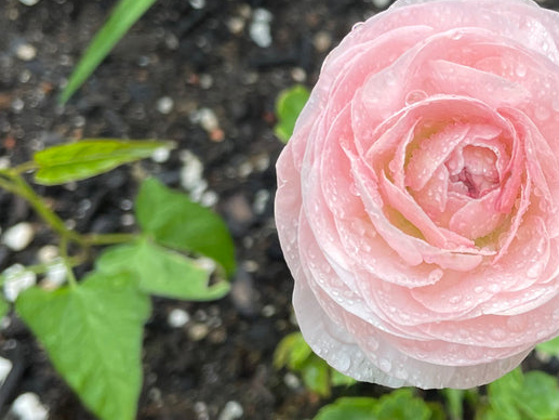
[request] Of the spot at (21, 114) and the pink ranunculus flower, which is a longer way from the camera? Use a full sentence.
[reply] Comparing how far the spot at (21, 114) and the pink ranunculus flower are from the camera, the farther is the spot at (21, 114).
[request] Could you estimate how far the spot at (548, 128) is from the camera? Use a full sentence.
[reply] Relative to the camera, the spot at (548, 128) sits at a depth of 275 mm.
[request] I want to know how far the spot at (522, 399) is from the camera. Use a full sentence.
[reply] The estimated depth of the spot at (522, 399) from the camera is 351 mm.
